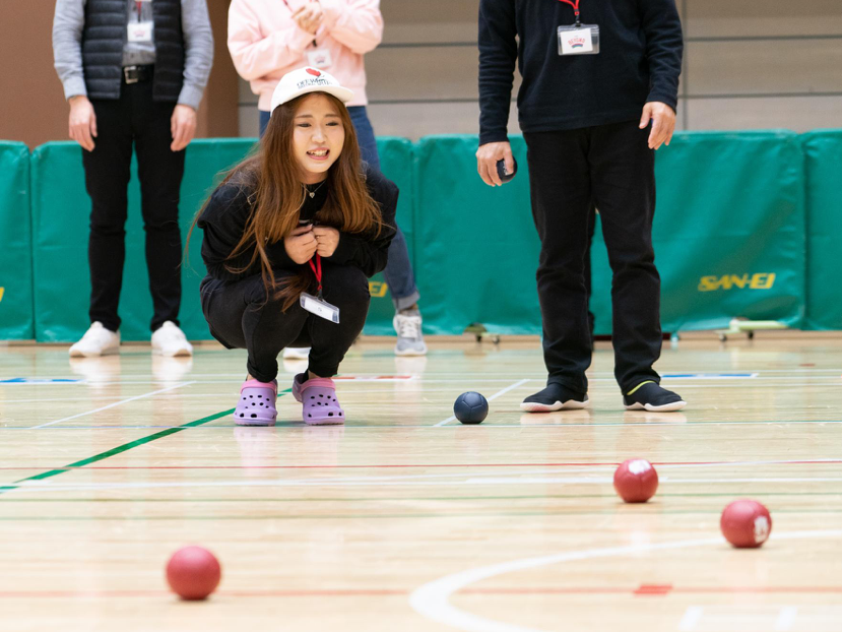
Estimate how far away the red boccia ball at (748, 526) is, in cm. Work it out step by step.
Opposite edges: (720, 523), (771, 523)
Physical size ≈ 11.7 cm
Size in the image = 771 − 720 = 51 px
Focal length ≈ 3430 px
Distance from the camera = focal length × physical size ÷ size in the image = 3430 × 11.7 ÷ 51 = 786.9 cm
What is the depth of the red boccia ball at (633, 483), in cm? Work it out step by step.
Opposite edges: (613, 480), (658, 480)
Physical size ≈ 10.9 cm
Size in the image = 658 − 613 = 45 px
Distance from the camera = focal length × physical size ÷ size in the image = 3430 × 10.9 ÷ 45 = 830.8 cm
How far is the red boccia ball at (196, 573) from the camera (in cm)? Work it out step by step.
Opposite edges: (165, 573), (221, 573)
Physical size ≈ 12.3 cm
Size in the image = 221 − 165 = 56 px
Distance from the camera = focal length × physical size ÷ size in the image = 3430 × 12.3 ÷ 56 = 753.4 cm
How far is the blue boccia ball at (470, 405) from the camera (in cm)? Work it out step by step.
Opposite edges: (453, 407), (488, 407)
Physical size ≈ 9.8 cm
Size in the image = 488 − 453 = 35 px
Distance from the camera = focal length × physical size ÷ size in the image = 3430 × 9.8 ÷ 35 = 960.4 cm
